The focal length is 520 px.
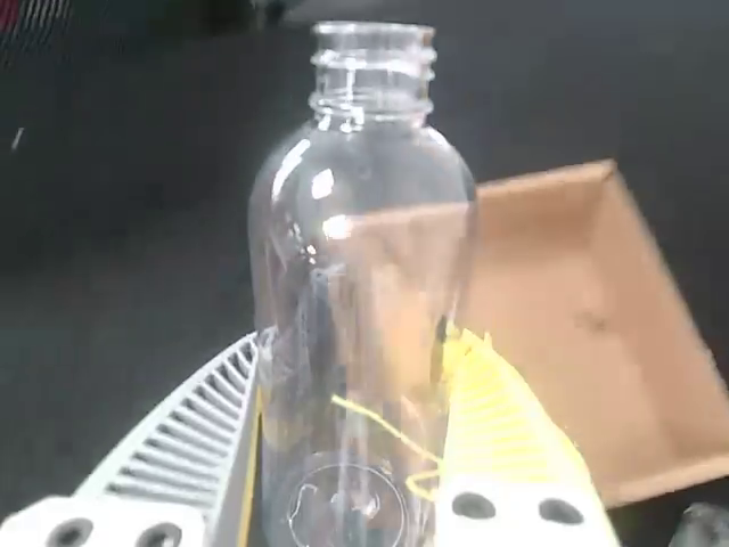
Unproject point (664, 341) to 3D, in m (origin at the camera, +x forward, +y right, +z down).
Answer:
(0.256, 0.155, 0.037)

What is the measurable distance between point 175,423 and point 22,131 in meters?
0.39

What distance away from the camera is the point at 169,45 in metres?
0.43

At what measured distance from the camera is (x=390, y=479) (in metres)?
0.10

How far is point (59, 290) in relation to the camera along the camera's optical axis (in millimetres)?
323

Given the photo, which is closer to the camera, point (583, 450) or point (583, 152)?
point (583, 450)

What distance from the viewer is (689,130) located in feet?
1.18

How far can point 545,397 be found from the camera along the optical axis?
0.903ft

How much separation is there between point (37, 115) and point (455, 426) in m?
0.43

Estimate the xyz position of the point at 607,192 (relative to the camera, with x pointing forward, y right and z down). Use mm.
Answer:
(284, 140, -41)

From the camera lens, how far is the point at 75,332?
30.9 centimetres

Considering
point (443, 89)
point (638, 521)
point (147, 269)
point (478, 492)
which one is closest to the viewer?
point (478, 492)

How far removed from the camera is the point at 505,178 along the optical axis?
13.81 inches

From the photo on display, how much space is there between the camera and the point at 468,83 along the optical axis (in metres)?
0.40

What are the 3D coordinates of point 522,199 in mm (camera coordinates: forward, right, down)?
(290, 96, -37)

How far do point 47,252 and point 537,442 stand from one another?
0.34 metres

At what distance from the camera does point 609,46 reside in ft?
1.33

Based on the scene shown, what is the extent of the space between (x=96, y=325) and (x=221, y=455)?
0.26 m

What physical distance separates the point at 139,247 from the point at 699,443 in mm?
325

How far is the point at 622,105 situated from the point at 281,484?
379 millimetres

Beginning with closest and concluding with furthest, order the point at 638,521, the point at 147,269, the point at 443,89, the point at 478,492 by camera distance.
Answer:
the point at 478,492 → the point at 638,521 → the point at 147,269 → the point at 443,89

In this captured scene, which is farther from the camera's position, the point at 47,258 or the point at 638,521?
the point at 47,258
